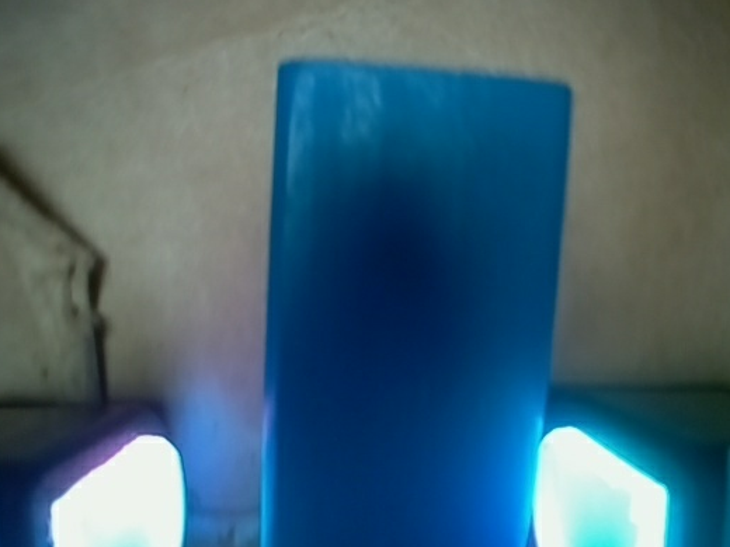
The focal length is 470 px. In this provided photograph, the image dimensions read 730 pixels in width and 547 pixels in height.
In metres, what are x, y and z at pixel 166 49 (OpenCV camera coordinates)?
(-0.032, -0.036, 0.071)

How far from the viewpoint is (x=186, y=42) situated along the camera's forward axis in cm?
7.1

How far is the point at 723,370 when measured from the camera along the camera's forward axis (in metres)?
0.08

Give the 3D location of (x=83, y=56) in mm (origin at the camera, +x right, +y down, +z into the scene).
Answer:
(-46, -36, 71)

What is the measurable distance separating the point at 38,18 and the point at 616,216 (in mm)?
101

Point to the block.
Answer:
[412,335]

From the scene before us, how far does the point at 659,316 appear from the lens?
7.6 cm

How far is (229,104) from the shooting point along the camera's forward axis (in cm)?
7.2

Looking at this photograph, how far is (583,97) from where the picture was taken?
0.07 m

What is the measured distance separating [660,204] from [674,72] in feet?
0.07

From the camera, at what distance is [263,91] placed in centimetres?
7.2

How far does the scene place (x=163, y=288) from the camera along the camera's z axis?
0.242 feet

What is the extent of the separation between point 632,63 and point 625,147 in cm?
1.4

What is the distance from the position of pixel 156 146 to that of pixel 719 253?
94 millimetres

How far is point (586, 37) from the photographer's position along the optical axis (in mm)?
73
